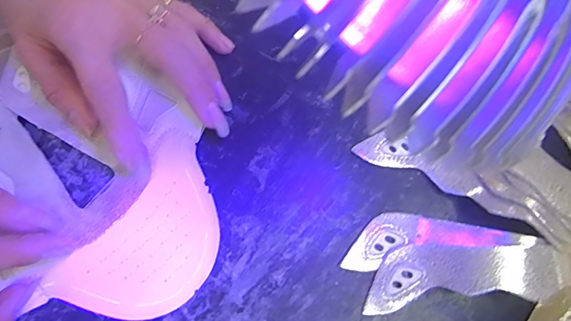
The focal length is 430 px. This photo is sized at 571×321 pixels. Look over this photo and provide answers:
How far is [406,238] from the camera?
0.748 ft

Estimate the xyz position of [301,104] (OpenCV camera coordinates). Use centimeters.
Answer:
(0.9, -3.2, 25.3)

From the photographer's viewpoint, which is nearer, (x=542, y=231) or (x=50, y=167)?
(x=542, y=231)

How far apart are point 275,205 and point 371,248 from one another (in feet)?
0.182

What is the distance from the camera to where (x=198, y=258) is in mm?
228

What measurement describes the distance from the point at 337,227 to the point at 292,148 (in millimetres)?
50

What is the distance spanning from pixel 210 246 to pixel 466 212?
0.133 meters

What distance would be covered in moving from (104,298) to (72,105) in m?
0.104

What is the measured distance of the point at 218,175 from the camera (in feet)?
0.798

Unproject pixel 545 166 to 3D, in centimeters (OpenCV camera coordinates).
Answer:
(13.0, 0.3, 21.9)

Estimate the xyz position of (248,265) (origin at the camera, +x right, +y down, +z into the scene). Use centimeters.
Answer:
(-2.0, 5.6, 22.9)

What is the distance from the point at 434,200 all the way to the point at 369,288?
5.8cm

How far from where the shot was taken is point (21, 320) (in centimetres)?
22.2

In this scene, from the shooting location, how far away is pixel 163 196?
0.776 ft

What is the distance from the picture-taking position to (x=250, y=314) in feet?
0.731

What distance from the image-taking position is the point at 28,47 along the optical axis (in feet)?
0.759

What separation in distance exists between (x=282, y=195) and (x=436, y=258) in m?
0.086

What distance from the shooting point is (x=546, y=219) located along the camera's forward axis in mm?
206

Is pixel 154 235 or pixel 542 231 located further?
pixel 154 235

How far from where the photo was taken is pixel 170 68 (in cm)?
21.9
